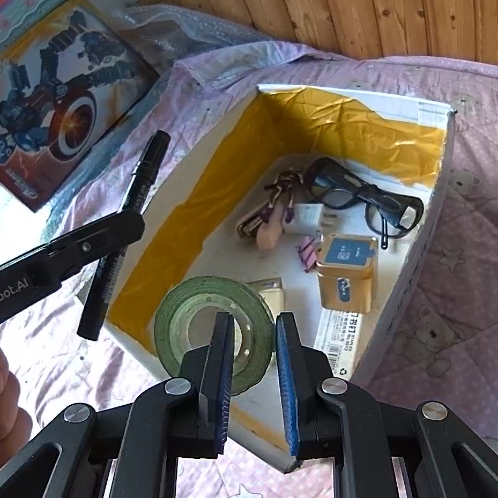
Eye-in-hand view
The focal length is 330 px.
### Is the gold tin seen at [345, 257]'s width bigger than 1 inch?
yes

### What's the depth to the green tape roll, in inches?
5.1 inches

